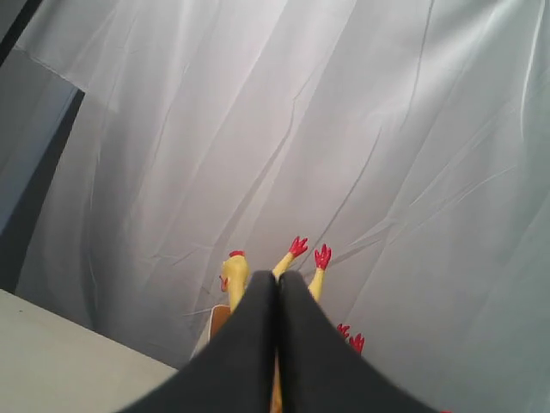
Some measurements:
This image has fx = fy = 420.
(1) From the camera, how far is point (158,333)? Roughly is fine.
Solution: 88 centimeters from the camera.
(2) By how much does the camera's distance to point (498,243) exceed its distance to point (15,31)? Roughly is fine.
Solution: Around 17 centimeters deeper.
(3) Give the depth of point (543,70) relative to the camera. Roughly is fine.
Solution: I'd estimate 86 centimeters.
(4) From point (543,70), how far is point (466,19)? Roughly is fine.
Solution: Around 19 centimeters.
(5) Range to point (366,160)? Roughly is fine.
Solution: About 85 centimeters.
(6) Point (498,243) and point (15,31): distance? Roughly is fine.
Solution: Straight line: 99 centimeters.
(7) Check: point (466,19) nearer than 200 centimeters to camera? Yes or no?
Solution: Yes
